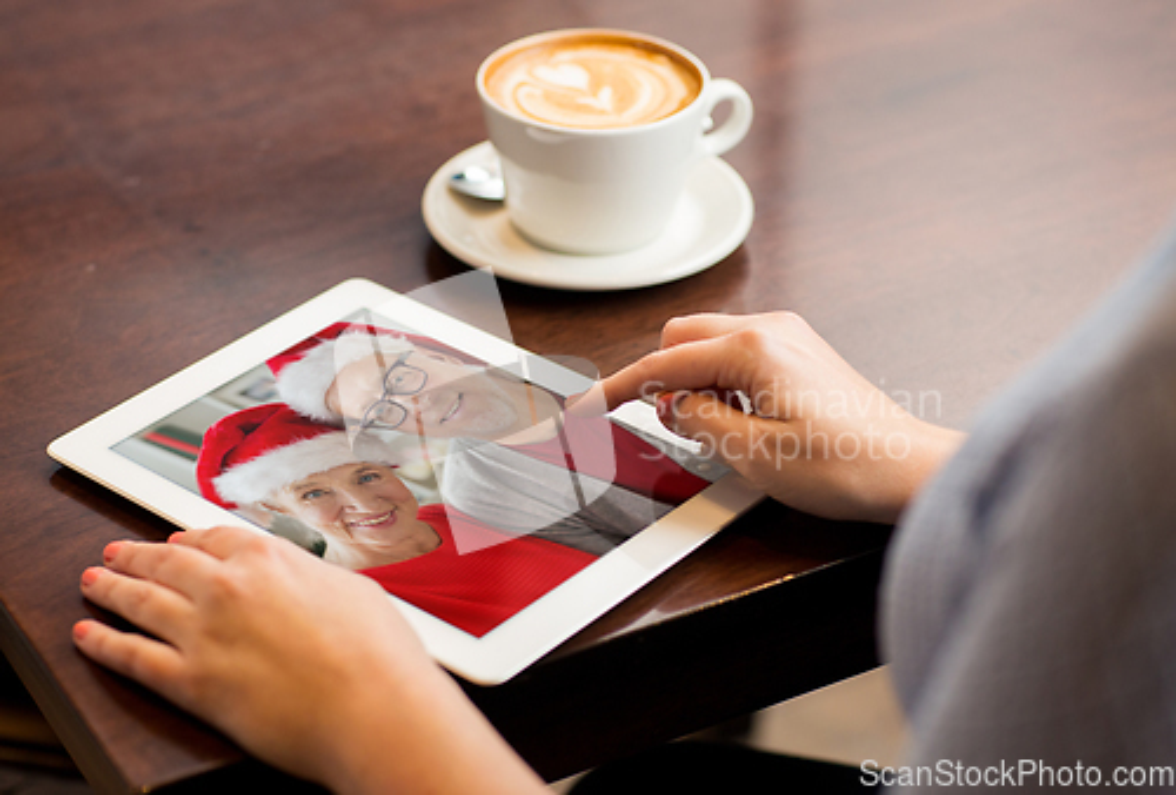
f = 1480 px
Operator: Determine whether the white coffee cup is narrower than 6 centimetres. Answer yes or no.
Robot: no
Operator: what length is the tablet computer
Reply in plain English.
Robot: About 24.8 centimetres, I think.
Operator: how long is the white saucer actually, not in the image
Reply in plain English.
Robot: Estimated 14.7 centimetres.
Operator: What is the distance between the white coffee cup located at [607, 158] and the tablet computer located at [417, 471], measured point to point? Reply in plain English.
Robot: About 16.7 centimetres.
